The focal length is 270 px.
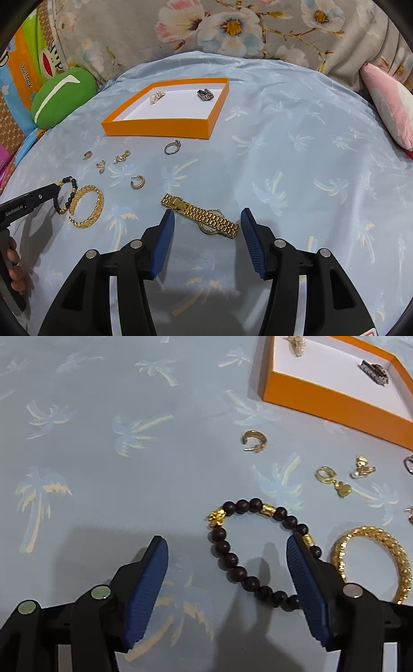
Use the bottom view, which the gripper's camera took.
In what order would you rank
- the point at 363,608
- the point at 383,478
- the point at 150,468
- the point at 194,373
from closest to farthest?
the point at 363,608
the point at 150,468
the point at 383,478
the point at 194,373

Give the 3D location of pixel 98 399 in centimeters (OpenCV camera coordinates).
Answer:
(-8.9, -8.2, 19.5)

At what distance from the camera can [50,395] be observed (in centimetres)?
19.3

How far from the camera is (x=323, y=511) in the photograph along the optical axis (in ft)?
0.531

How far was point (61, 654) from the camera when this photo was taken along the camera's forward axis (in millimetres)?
100

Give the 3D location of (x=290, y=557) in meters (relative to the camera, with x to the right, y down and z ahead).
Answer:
(0.038, 0.025, 0.117)

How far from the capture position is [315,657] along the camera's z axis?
11.2 centimetres

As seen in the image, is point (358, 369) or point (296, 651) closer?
point (296, 651)

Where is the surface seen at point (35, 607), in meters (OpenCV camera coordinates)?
(-0.056, 0.036, 0.071)

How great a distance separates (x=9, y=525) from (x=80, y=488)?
0.173 feet

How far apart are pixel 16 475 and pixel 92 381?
0.368ft

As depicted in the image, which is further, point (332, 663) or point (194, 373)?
point (194, 373)

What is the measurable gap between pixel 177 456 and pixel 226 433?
4.3 centimetres

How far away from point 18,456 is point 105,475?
73mm

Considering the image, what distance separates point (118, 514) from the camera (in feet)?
0.472

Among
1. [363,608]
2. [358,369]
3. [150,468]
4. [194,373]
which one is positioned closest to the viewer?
[363,608]

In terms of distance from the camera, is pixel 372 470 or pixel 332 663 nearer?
pixel 332 663

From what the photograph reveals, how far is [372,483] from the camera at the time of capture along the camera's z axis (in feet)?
0.599

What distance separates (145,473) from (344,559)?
0.434ft

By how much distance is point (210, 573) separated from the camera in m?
0.133

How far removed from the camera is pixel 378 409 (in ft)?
0.627

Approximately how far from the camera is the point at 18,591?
11.1 cm

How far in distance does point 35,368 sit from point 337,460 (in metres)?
0.305
